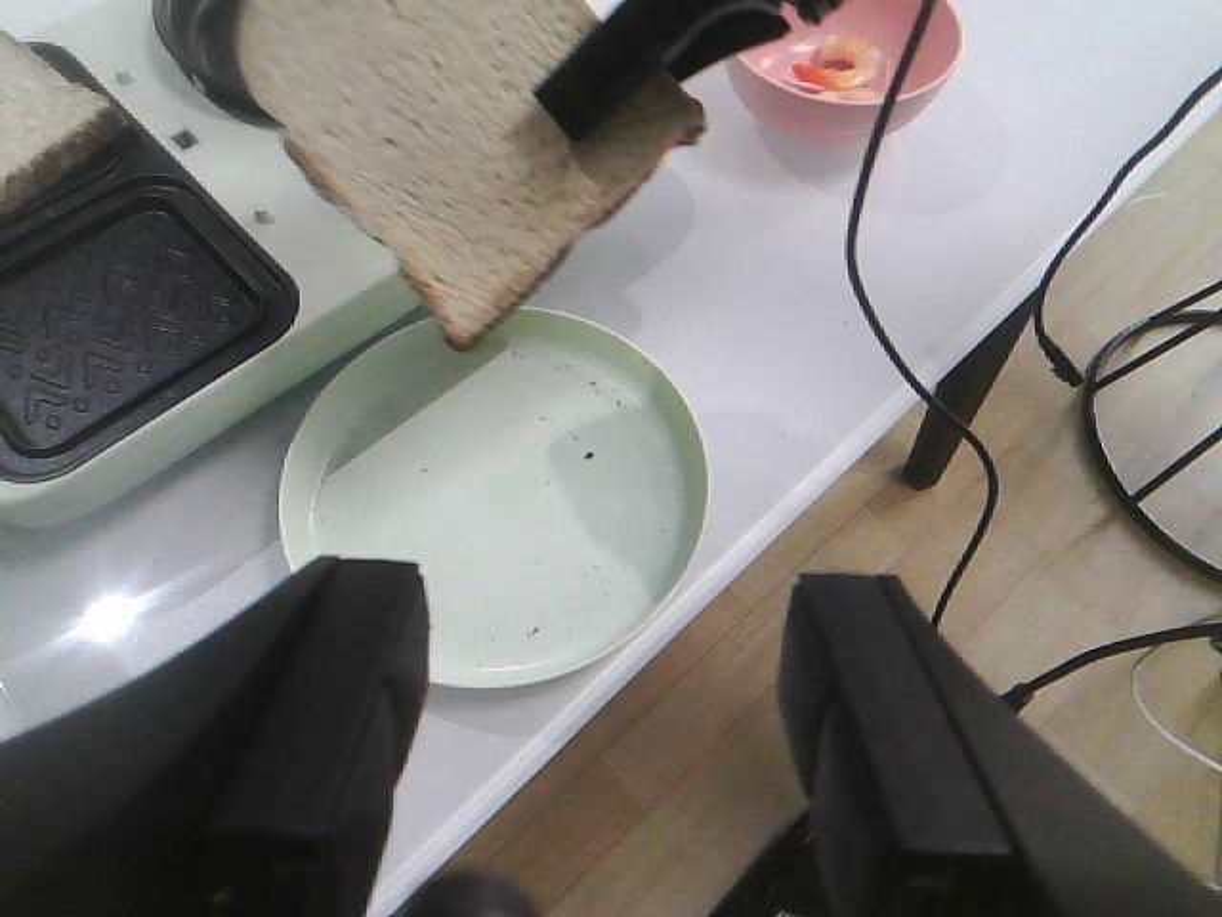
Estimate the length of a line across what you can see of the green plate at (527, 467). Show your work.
Physical size ≈ 17.9 cm
Edges: (349, 364), (653, 611)
Size in pixels = √((653 − 349)² + (611 − 364)²) = 392 px
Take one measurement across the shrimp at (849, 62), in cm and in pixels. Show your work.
Physical size ≈ 4.1 cm
Edges: (810, 62), (881, 62)
Size in pixels = 881 − 810 = 71 px
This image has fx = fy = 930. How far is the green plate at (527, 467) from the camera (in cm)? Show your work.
Distance from the camera = focal length × physical size ÷ size in pixels = 930 × 17.9 ÷ 392 = 42.5 cm
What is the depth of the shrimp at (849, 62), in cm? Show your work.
Distance from the camera = focal length × physical size ÷ size in pixels = 930 × 4.1 ÷ 71 = 53.7 cm
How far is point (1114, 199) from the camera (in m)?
0.535
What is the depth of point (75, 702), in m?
0.372
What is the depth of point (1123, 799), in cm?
112.9
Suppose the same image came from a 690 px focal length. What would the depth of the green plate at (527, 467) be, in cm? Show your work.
Distance from the camera = focal length × physical size ÷ size in pixels = 690 × 17.9 ÷ 392 = 31.5 cm
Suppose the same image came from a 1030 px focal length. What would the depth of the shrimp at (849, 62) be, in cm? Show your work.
Distance from the camera = focal length × physical size ÷ size in pixels = 1030 × 4.1 ÷ 71 = 59.5 cm
